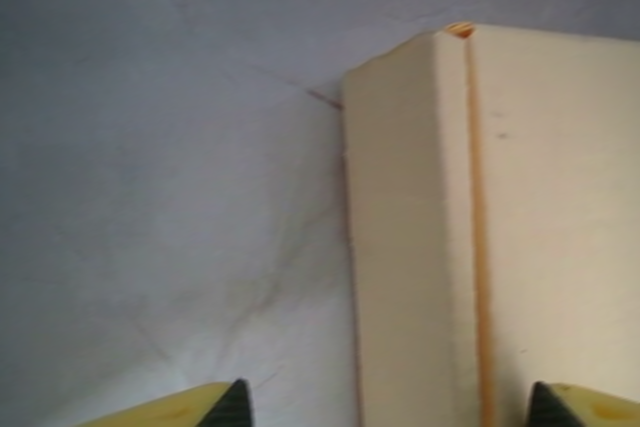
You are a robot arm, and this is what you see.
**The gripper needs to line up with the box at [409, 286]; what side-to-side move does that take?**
0.004 m right

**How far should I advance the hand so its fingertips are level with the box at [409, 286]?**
0.020 m

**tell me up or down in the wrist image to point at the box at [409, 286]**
up

